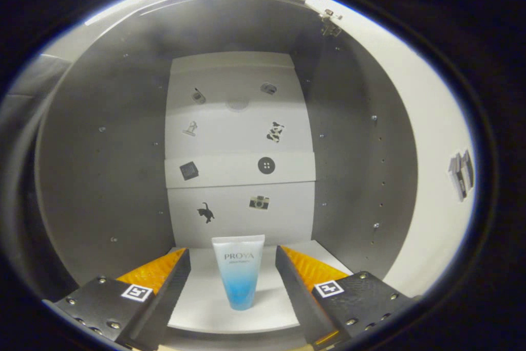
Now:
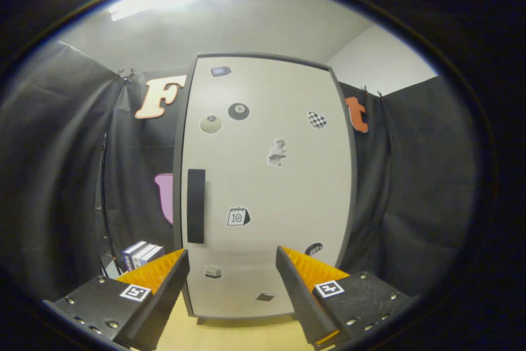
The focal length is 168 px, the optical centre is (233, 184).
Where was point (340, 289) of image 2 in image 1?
on the gripper
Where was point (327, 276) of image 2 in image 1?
on the gripper
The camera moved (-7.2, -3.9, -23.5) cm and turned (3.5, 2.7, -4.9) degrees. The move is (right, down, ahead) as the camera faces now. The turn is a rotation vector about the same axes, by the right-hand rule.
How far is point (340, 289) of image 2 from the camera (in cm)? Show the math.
Match in image 1: it moves with the camera, so can't triangulate
Estimated depth ≈ 6.0 cm
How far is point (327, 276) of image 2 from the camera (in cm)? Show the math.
Match in image 1: it moves with the camera, so can't triangulate
Estimated depth ≈ 8.5 cm
